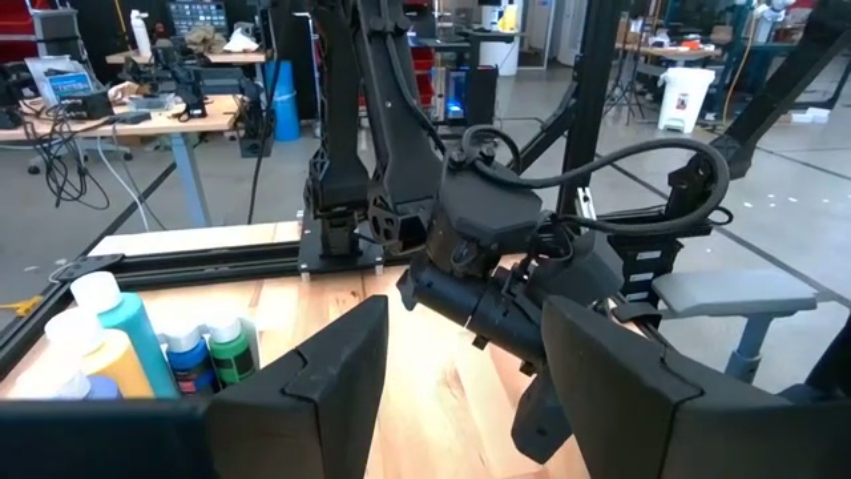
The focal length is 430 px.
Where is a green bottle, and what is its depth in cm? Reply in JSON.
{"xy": [229, 338], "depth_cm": 38.2}
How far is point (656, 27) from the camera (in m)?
5.102
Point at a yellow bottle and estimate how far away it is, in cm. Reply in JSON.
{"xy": [75, 331], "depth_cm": 28.2}
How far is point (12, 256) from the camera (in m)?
2.278
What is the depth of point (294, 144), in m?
4.012
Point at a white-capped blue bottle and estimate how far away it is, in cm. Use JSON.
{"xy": [116, 306], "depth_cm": 33.4}
